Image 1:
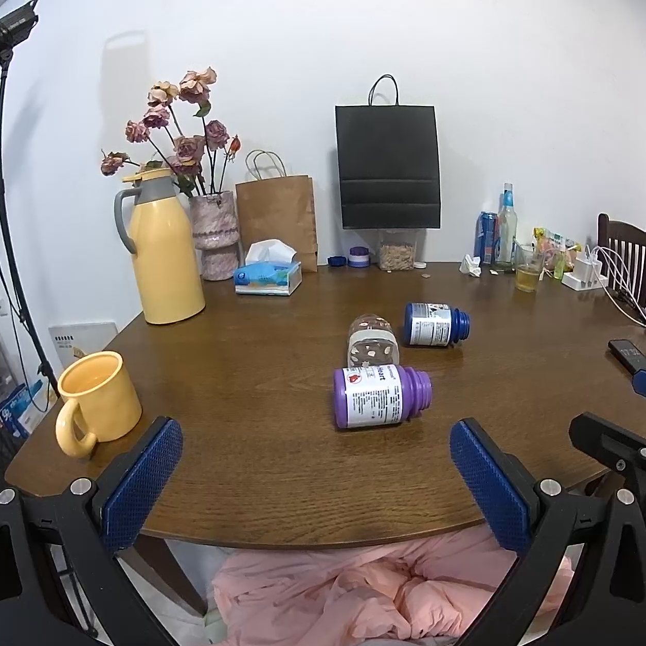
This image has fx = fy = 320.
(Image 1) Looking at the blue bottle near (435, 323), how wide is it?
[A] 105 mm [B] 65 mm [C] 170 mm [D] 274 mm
B
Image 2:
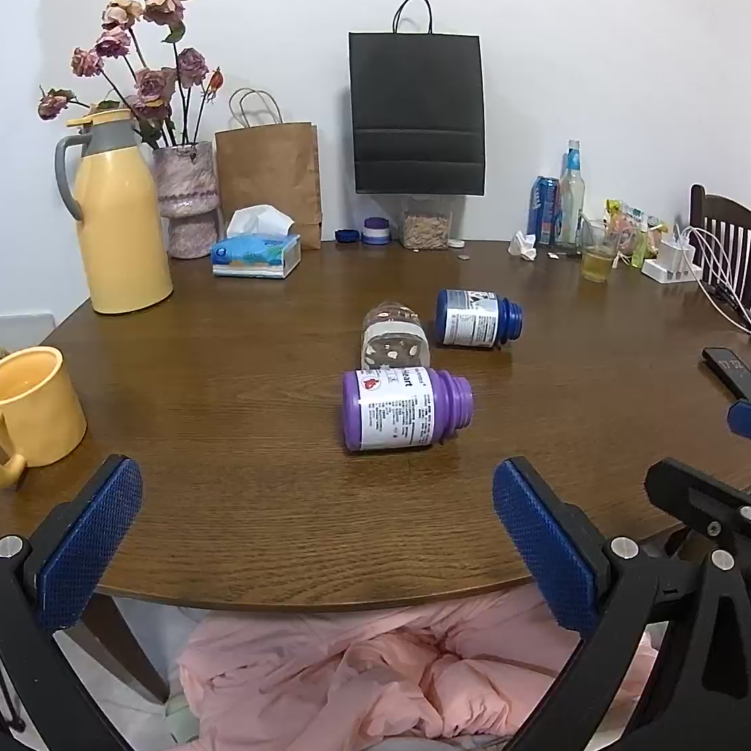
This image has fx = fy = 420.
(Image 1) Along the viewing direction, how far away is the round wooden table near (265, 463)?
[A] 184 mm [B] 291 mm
B
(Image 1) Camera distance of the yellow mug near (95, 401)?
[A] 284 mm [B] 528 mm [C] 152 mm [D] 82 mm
A
